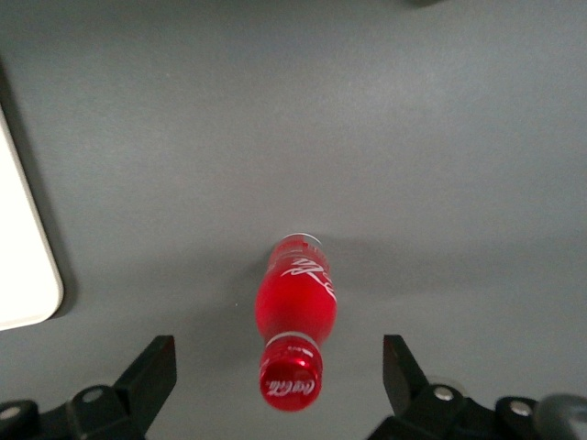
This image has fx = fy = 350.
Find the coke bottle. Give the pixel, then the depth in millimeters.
(295, 316), 186 millimeters

